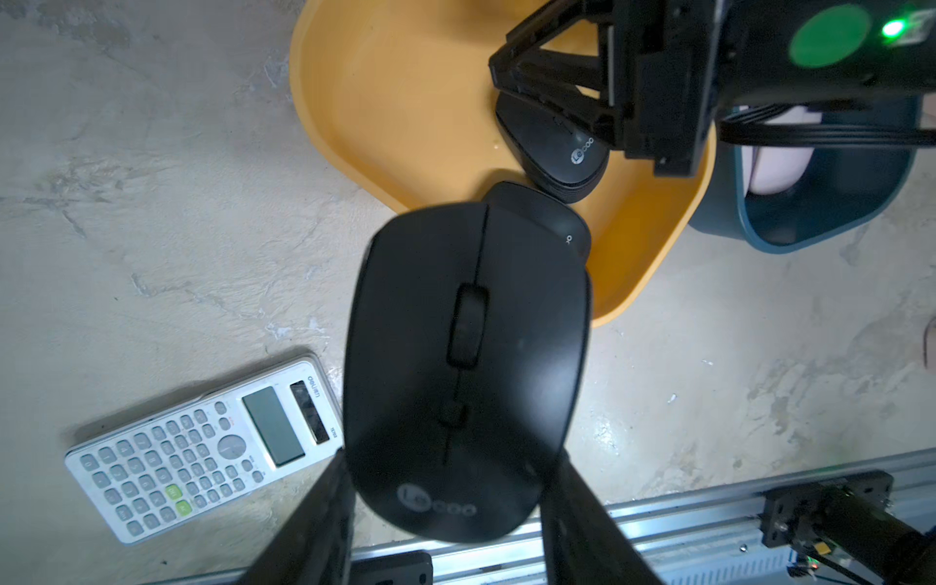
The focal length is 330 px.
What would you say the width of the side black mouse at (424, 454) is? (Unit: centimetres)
5.2

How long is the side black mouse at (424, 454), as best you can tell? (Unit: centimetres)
7.6

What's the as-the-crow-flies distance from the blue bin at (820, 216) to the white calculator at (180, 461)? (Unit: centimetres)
51.4

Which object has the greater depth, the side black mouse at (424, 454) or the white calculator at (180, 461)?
white calculator

